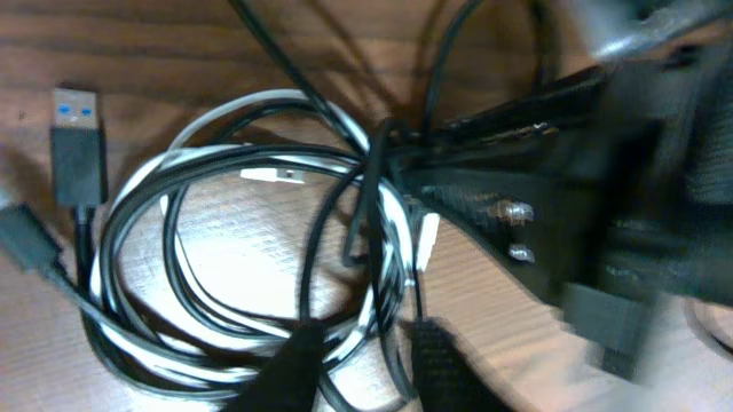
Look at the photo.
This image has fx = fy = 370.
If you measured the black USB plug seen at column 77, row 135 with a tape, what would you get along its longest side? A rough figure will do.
4 centimetres.
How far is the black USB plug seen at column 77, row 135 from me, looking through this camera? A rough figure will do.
13 centimetres.
